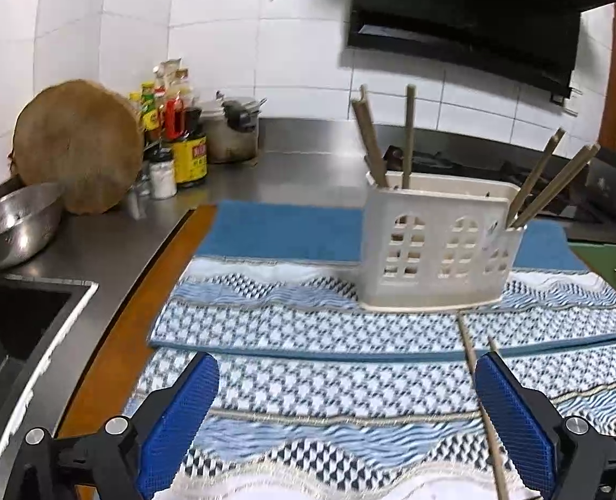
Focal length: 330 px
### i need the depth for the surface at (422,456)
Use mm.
210mm

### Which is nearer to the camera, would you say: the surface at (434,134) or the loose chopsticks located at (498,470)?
The loose chopsticks located at (498,470)

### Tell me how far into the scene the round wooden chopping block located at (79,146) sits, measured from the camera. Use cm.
56.4cm

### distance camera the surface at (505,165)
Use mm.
997mm

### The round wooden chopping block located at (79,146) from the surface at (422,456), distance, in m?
0.777m

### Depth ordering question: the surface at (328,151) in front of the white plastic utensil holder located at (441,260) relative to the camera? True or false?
False

